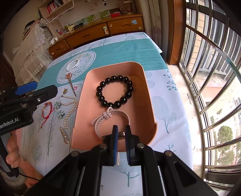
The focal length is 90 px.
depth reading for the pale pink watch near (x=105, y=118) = 0.175m.
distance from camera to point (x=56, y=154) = 0.167m.
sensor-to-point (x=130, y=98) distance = 0.192m.
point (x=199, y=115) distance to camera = 0.428m.
